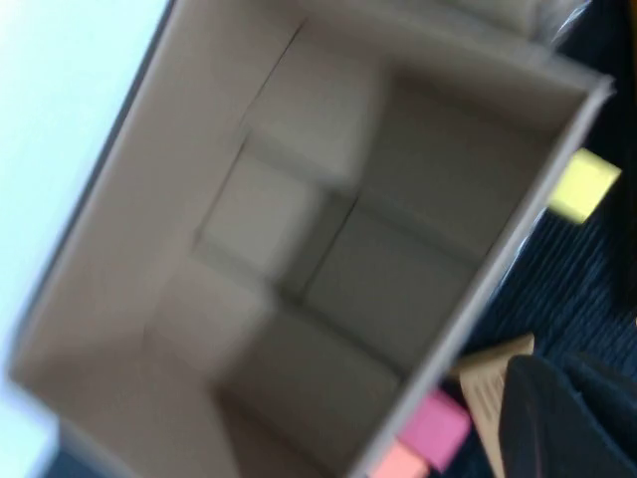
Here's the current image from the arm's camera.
Which is farther from the spot the photo was taken from, the spot at (132, 35) or the spot at (178, 257)?

spot at (178, 257)

Let me know how far beyond the spot at (63, 190) the spot at (19, 405) sits along the viewing direction. In centimeters, please. Just the number.

10.1

Work out how far the spot at (238, 68) is from the camera's viewpoint. In centimeters, please. Just the number.

39.8

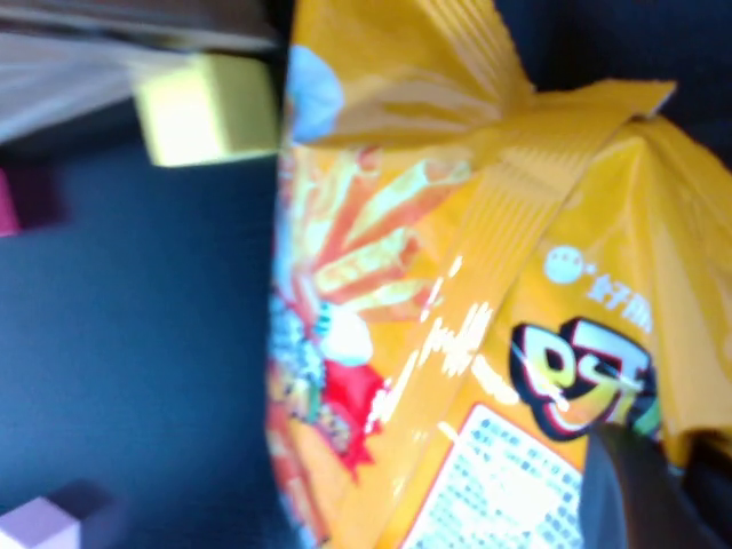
Which is farther from the spot the photo was taken from, the spot at (239, 445) or the spot at (685, 32)?

spot at (239, 445)

Let me know how far beyond the spot at (207, 273) the spot at (90, 440) sits along the viewing direction. In centimeters, please. Just the number.

6.0

Work out how far the spot at (98, 351) is from the camera's viewpoint. In centimeters, please. Just the number.

37.1

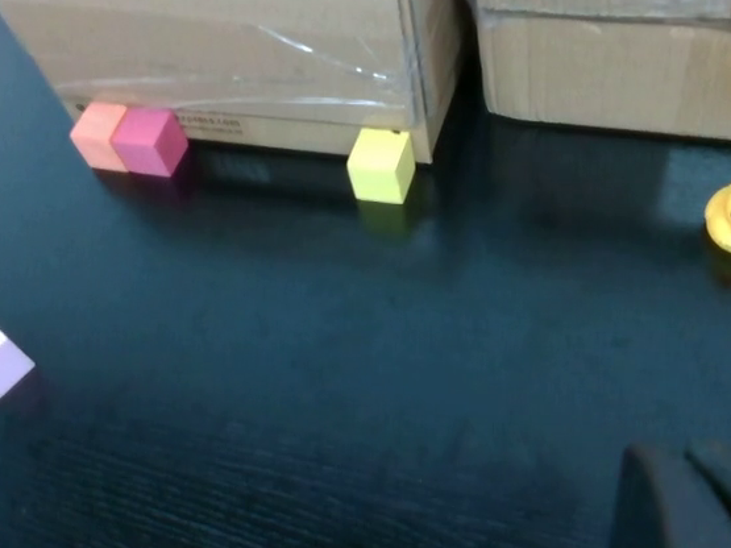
Which is farther from the spot the photo was taken from, the spot at (389, 295) or the spot at (632, 406)?

spot at (389, 295)

Work out how far the spot at (254, 347) is from the camera's viewpoint. In centimeters, please. Just the number.

50.5

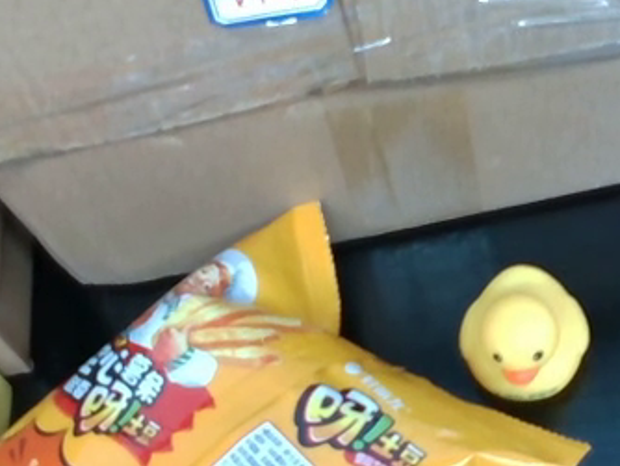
Which is farther from the spot the photo was taken from, the spot at (342, 192) or the spot at (117, 90)?

spot at (342, 192)

Work out how far the spot at (93, 379) is from the camera's viewpoint. In centimeters, please. Just the number.

39.6

